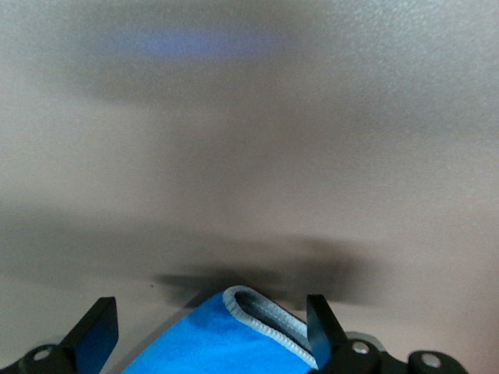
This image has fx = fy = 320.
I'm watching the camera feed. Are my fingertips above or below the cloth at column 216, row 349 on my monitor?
The fingertips appear above the cloth at column 216, row 349 in the picture.

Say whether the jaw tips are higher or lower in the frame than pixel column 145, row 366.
The jaw tips are higher in the frame.

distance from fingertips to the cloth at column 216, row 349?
The cloth at column 216, row 349 is 2.3 centimetres away.

